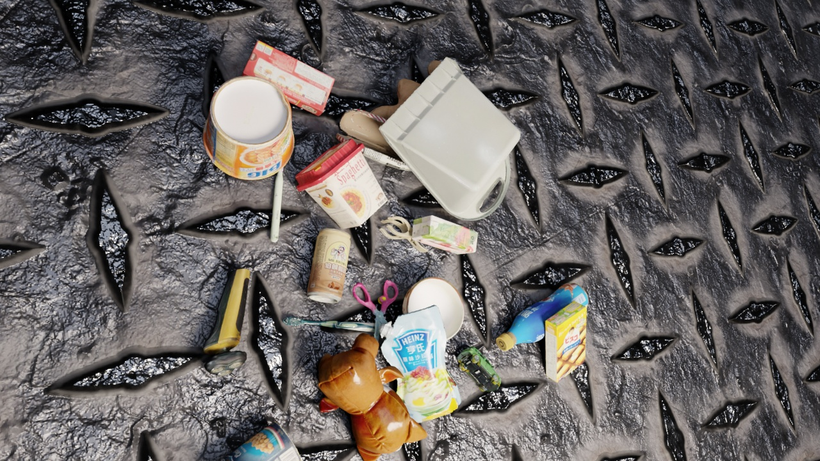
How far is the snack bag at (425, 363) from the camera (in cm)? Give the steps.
Edges: (405, 313), (435, 418)
True size ~ 18.4 cm
Size in the image = sqrt((435 - 405)**2 + (418 - 313)**2) = 109 px
Focal length ~ 590 px
Depth = focal length * true size / size in the image = 590 * 18.4 / 109 = 99.6 cm
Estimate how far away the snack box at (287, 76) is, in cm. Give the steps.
Edges: (248, 59), (328, 99)
True size ~ 16.0 cm
Size in the image = sqrt((328 - 248)**2 + (99 - 59)**2) = 89 px
Depth = focal length * true size / size in the image = 590 * 16.0 / 89 = 106.1 cm
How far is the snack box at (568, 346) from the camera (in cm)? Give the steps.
Edges: (565, 306), (563, 377)
True size ~ 13.8 cm
Size in the image = sqrt((565 - 563)**2 + (377 - 306)**2) = 71 px
Depth = focal length * true size / size in the image = 590 * 13.8 / 71 = 114.7 cm
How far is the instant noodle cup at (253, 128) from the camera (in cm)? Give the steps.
Edges: (249, 76), (249, 180)
True size ~ 16.9 cm
Size in the image = 180 - 76 = 104 px
Depth = focal length * true size / size in the image = 590 * 16.9 / 104 = 95.9 cm
